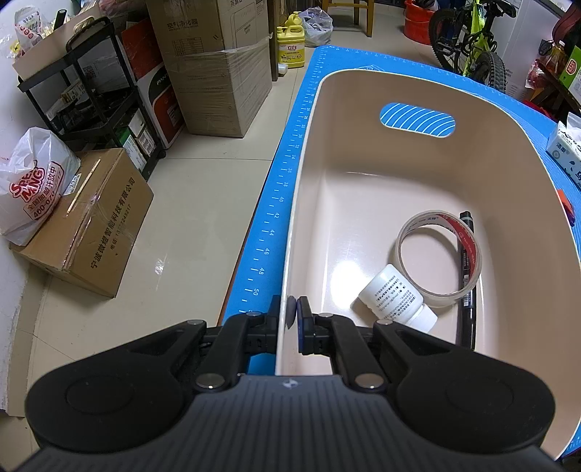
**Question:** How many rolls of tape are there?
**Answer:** one

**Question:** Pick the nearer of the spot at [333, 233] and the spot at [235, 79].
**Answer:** The spot at [333, 233].

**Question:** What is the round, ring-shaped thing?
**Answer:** a roll of tape

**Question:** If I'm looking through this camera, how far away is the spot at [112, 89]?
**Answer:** 68.0 centimetres.

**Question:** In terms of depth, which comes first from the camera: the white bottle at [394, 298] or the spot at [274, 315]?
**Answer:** The spot at [274, 315].

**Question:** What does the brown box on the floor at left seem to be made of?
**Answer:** cardboard

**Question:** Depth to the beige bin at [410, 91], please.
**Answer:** 20.4 centimetres.

